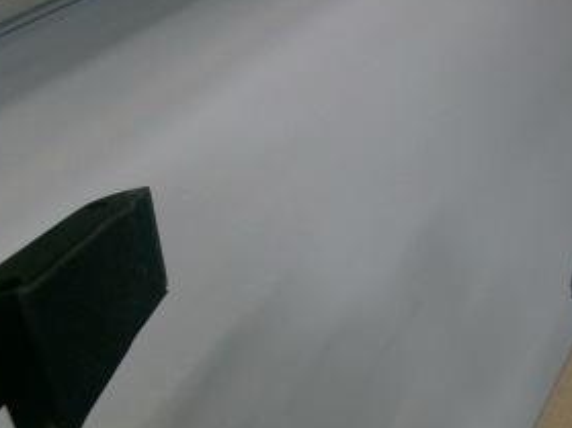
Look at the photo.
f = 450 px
1. Camera-to-spot at column 540, row 269 range?
Options: 14 centimeters | 22 centimeters
14 centimeters
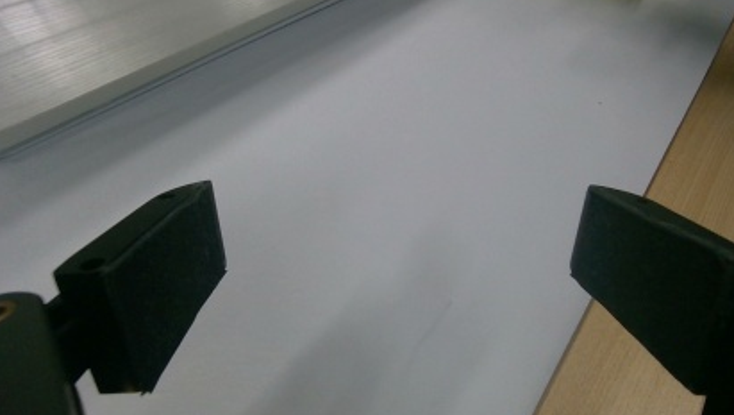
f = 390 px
2. Camera-to-spot at column 636, row 321 range?
Options: 13 centimeters | 8 centimeters | 41 centimeters | 23 centimeters
8 centimeters
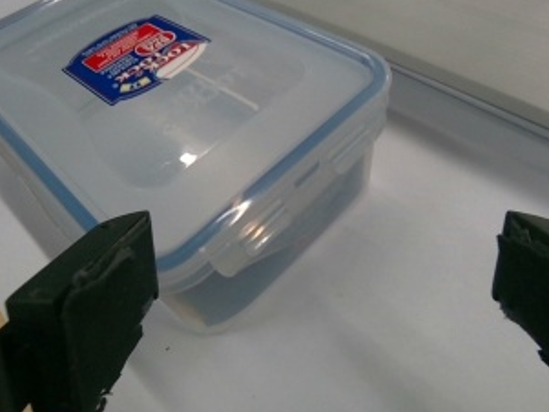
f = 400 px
3. Camera-to-spot at column 61, row 343 range?
Options: 14 centimeters | 6 centimeters | 30 centimeters
6 centimeters
